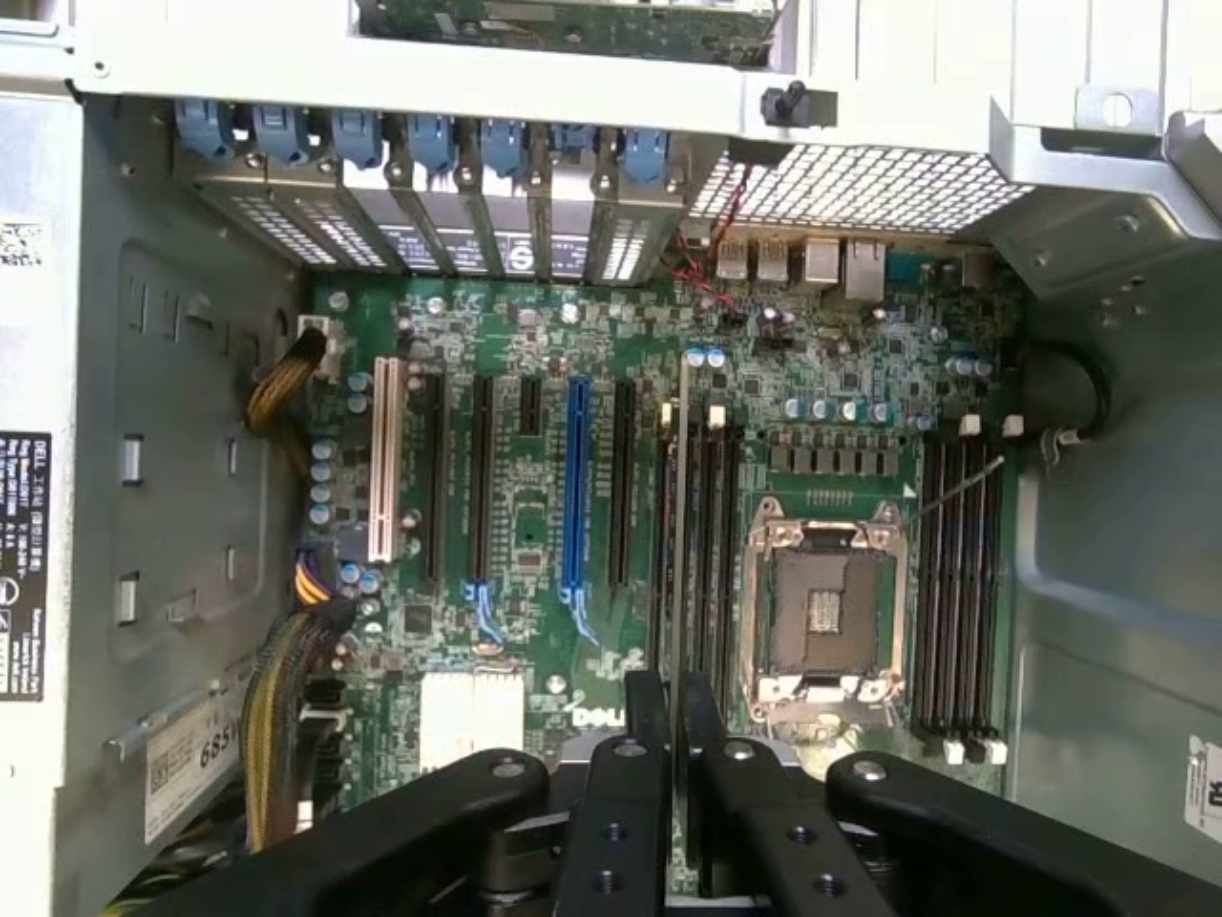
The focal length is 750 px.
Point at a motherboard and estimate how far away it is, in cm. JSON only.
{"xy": [579, 486], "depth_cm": 32.6}
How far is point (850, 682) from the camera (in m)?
0.343
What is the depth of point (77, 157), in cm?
17.7
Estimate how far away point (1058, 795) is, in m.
0.315
